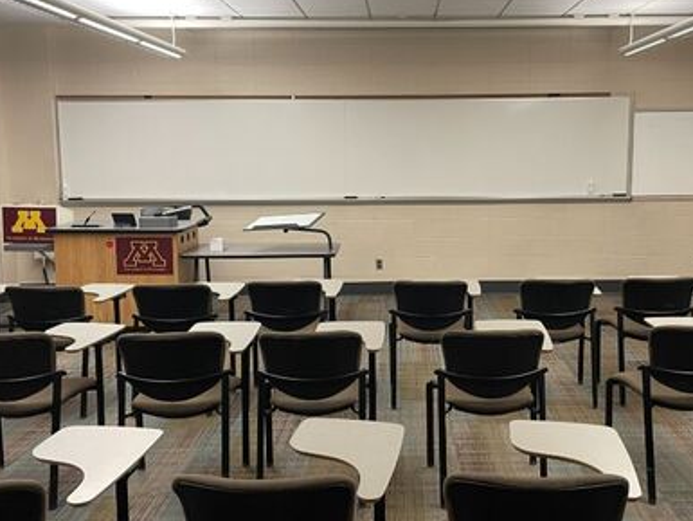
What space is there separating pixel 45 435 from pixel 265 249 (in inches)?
120

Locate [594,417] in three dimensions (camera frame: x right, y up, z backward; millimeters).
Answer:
(1505, -950, -4981)

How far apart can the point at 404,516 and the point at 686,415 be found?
2251 millimetres

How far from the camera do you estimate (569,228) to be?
30.3 feet

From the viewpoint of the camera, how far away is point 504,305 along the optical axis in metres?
8.72

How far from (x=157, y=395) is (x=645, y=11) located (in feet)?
21.1

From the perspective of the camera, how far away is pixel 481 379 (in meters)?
3.75

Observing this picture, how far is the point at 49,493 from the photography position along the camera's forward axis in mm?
3886

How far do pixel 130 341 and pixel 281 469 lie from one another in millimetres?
1029

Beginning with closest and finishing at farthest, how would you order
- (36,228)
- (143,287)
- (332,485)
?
(332,485), (143,287), (36,228)

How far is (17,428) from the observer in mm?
5035

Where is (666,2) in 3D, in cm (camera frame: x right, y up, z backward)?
(293, 235, -754)

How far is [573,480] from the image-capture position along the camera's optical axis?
1.99 meters

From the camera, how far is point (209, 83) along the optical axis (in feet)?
30.2

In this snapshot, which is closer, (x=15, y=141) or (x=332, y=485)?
(x=332, y=485)

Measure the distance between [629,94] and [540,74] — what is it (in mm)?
989

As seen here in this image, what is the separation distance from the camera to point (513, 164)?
9170 mm

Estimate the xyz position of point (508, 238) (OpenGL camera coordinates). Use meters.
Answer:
(1.81, 0.24, -9.28)

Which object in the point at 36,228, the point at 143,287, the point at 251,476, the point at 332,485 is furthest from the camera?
the point at 36,228

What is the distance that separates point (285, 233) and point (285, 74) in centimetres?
172

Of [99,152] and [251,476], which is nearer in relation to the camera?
[251,476]

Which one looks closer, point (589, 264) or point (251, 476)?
point (251, 476)

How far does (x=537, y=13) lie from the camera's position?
27.1 ft
